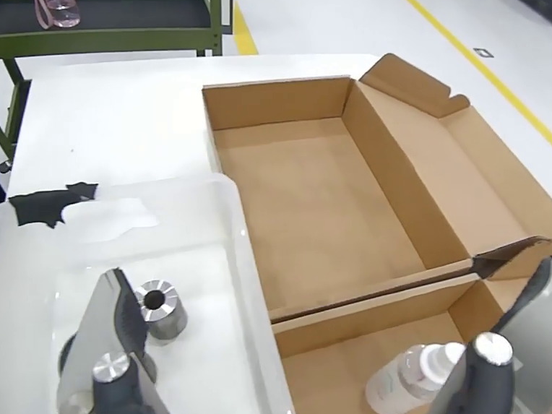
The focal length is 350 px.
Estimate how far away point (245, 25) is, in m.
1.816
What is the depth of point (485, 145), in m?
0.553
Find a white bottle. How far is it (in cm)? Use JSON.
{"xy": [411, 377], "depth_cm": 23.2}
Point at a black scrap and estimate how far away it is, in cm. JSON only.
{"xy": [52, 205], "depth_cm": 27.6}
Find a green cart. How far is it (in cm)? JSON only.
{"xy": [82, 18], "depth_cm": 91.2}
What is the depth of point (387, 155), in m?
0.436
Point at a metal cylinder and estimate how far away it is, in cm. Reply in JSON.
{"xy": [159, 308], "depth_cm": 28.5}
